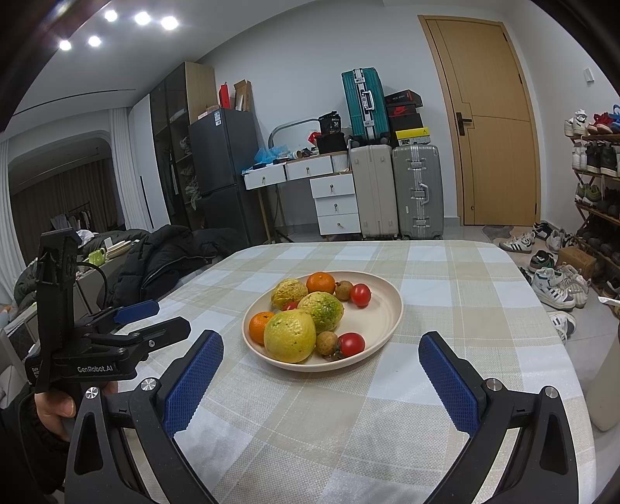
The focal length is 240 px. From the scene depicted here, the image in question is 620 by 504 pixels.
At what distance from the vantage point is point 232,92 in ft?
8.27

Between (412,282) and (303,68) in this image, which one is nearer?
(412,282)

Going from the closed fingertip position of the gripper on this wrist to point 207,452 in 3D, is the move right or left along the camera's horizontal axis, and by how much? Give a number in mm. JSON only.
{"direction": "left", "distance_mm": 101}

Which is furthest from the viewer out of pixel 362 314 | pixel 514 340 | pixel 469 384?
pixel 362 314

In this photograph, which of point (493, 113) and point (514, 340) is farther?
point (493, 113)

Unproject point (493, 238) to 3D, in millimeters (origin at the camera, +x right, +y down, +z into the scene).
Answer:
(1856, -322, 2063)

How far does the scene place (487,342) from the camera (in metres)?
0.21

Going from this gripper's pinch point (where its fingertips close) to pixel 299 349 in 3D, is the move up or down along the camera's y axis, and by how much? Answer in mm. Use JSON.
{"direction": "down", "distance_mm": 43}

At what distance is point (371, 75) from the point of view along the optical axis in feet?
5.40

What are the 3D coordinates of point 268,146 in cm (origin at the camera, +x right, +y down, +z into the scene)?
(-71.1, -163.8, 285.5)

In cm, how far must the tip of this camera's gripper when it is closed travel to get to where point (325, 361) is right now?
12.6

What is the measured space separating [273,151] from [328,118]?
1003 mm

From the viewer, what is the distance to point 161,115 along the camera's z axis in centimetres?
251.9

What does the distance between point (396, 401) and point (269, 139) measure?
10.821 ft

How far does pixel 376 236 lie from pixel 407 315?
2.04 meters

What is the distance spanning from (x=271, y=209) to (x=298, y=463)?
3.39 meters

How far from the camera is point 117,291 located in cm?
61.4

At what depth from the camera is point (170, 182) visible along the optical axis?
3013 millimetres

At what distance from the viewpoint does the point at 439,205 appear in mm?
1927

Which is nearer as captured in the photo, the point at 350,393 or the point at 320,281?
the point at 350,393

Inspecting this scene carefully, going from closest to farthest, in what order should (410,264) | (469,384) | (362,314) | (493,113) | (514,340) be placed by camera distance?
(469,384) < (514,340) < (362,314) < (410,264) < (493,113)

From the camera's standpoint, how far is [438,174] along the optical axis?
181.6 cm

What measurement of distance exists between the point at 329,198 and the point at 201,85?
8.748 feet

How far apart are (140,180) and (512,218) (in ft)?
18.78

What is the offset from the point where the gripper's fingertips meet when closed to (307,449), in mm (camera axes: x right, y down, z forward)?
(-12, 107, 20)

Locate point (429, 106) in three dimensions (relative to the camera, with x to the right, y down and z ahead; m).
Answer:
(1.315, -1.970, 2.170)

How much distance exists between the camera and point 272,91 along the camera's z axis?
8.063 ft
